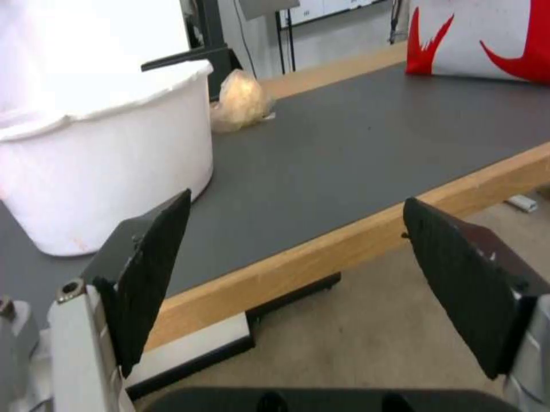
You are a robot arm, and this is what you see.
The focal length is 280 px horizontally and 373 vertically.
Query: Guess how far the point at (395, 271) is from the lens.
Result: 1341 millimetres
Query: Estimate how far from the lens the point at (150, 301) is.
Result: 96 millimetres
Query: Do you think the point at (102, 281) or the point at (342, 345) is closer to the camera?
Result: The point at (102, 281)
Query: Tell me whether the point at (47, 57) is closer to the camera than the point at (32, 180).
Result: No
Query: How far back from the lens is the point at (328, 112)?
Result: 447 millimetres
